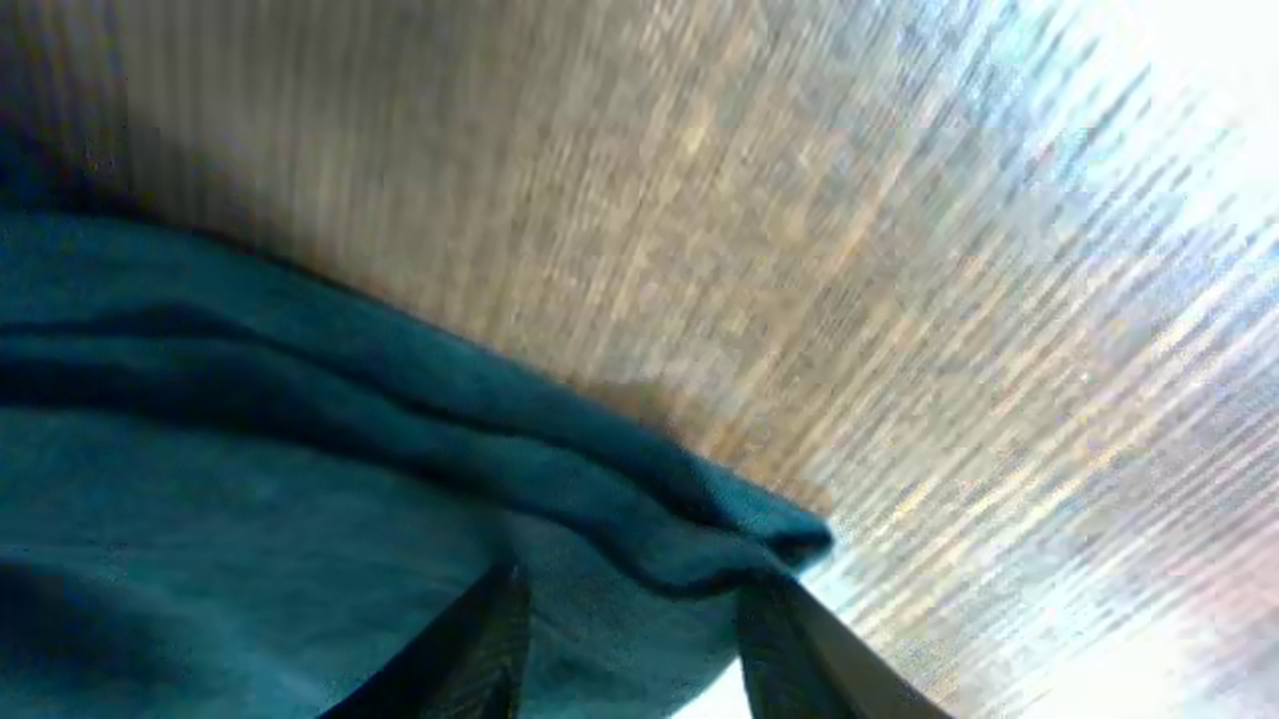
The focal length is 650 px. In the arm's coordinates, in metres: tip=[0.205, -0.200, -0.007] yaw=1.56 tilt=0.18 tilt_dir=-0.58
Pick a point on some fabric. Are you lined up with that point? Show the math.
Fabric: pixel (286, 460)
Spot straight below the gripper: (632, 594)
Gap right in the image: about -0.044 m
Gap up in the image: about 0.025 m
Image right, in the arm's axes = (cos(yaw), sin(yaw)) = (cos(1.56), sin(1.56)) = (0.011, 1.000)
Image up, in the arm's axes = (-sin(yaw), cos(yaw)) = (-1.000, 0.011)
Move = gap right * image right + gap up * image up = -0.044 * (0.011, 1.000) + 0.025 * (-1.000, 0.011) = (-0.025, -0.044) m
New position = tip + move = (0.205, -0.200) + (-0.025, -0.044) = (0.180, -0.244) m
Length of the move = sqrt((-0.025)^2 + (-0.044)^2) = 0.051 m
Lined up (within 0.02 m)? 0.051 >= 0.02, so no
